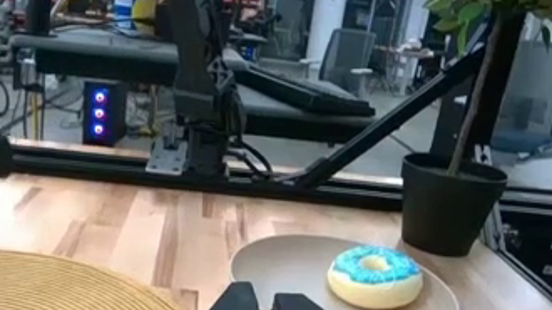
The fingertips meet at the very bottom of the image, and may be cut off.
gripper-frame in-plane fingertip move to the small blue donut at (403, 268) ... right 15.8 cm, down 16.3 cm
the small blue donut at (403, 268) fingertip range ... 42.3 cm
